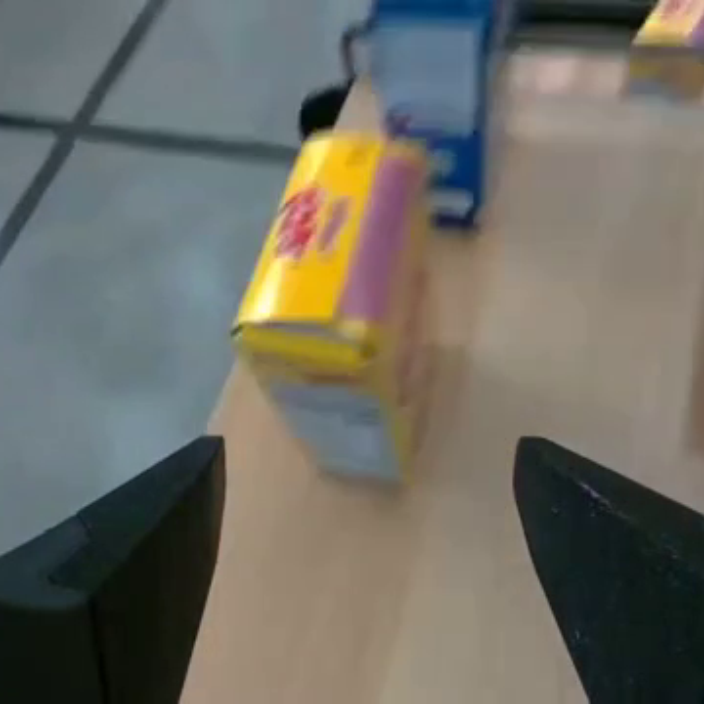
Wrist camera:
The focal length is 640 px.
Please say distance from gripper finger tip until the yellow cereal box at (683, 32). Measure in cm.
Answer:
The fingertips are 39.8 cm from the yellow cereal box at (683, 32).
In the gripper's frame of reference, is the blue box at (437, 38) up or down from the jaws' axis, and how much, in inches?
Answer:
The gripper's vertical error to the blue box at (437, 38), expressed in its own frame, is 3.4 in up.
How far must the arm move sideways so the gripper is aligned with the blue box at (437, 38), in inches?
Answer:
1.2 in to the right.
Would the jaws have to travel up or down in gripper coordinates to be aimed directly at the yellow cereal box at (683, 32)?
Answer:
In the end effector's frame, the vertical direction toward the yellow cereal box at (683, 32) is up.
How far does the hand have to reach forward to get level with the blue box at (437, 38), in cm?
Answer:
Close to 15.0 cm.
